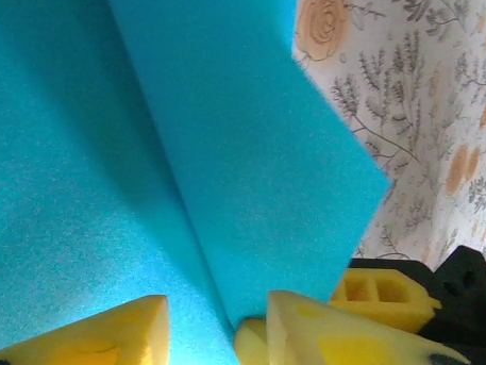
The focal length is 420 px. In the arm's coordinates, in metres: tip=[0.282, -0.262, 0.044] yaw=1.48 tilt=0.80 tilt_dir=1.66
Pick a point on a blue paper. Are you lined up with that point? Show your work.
Blue paper: at (76, 216)
Spot straight below the gripper: (156, 273)
Offset right in the picture ~ -0.018 m
Offset up in the picture ~ 0.022 m
Picture right, in the arm's axes = (cos(yaw), sin(yaw)) = (cos(1.48), sin(1.48)) = (0.091, 0.996)
Picture up, in the arm's axes = (-sin(yaw), cos(yaw)) = (-0.996, 0.091)
Move = offset right * picture right + offset up * picture up = -0.018 * (0.091, 0.996) + 0.022 * (-0.996, 0.091) = (-0.024, -0.016) m
New position = tip + move = (0.282, -0.262) + (-0.024, -0.016) = (0.258, -0.278) m
Length of the move = sqrt((-0.024)**2 + (-0.016)**2) = 0.029 m
Lined up (within 0.02 m)? 0.029 >= 0.02, so no
